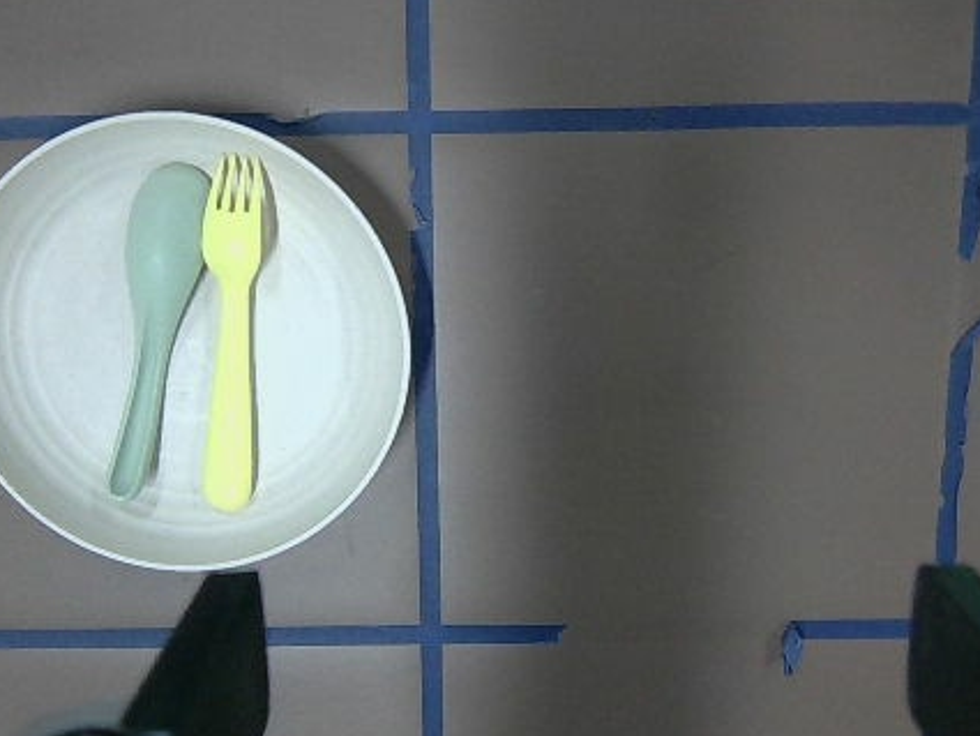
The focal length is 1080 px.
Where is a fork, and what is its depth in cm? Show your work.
Location: (236, 199)
Edges: (223, 508), (235, 155)
Size in the image = sqrt((235 - 223)**2 + (508 - 155)**2) = 353 px
True size ~ 15.7 cm
Depth = focal length * true size / size in the image = 1080 * 15.7 / 353 = 48.0 cm
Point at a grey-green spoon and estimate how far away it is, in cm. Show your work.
Location: (162, 238)
Edges: (144, 483), (171, 165)
Size in the image = sqrt((171 - 144)**2 + (483 - 165)**2) = 319 px
True size ~ 14.5 cm
Depth = focal length * true size / size in the image = 1080 * 14.5 / 319 = 49.1 cm
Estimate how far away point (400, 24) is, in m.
0.46
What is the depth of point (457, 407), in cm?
49.2
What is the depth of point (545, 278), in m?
0.48
